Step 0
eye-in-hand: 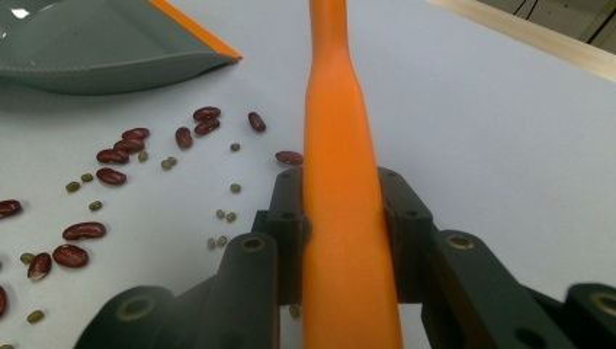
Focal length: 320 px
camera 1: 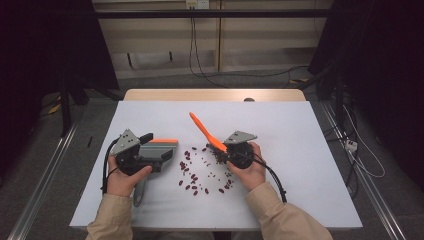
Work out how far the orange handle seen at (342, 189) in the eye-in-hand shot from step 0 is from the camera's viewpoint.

8.5 cm

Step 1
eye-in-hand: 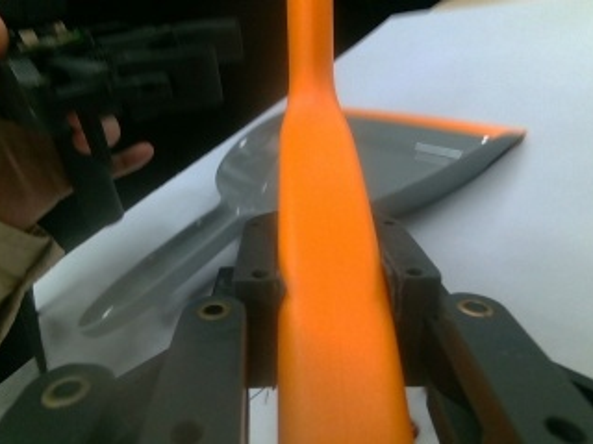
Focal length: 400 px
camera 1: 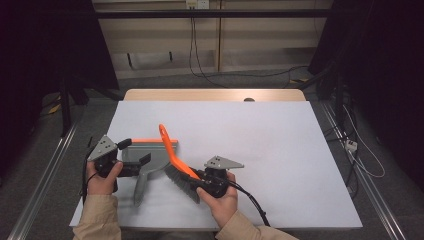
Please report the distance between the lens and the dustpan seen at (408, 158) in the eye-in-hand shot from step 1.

26.0 cm

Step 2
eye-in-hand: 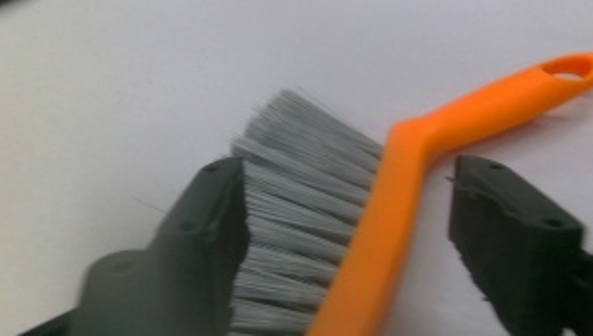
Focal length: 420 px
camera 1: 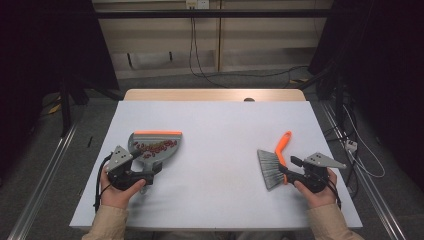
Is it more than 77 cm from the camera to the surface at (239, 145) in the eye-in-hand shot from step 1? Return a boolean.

False

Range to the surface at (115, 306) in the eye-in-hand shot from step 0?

5.7 cm

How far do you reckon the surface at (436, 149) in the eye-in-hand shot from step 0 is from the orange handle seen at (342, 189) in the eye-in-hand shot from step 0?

12.9 cm

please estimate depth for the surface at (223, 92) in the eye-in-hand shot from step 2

22.0 cm

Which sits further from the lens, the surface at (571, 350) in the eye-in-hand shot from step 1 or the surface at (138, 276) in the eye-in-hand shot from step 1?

The surface at (138, 276) in the eye-in-hand shot from step 1

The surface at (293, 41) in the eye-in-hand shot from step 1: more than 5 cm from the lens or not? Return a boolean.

True

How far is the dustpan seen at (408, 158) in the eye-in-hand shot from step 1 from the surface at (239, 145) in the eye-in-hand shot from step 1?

12.6 cm

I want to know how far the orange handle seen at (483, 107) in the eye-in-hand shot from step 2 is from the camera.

17.2 cm

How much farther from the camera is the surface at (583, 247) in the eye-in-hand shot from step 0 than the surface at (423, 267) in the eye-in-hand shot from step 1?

7.7 cm

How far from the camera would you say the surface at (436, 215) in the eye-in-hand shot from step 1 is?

21.6 cm

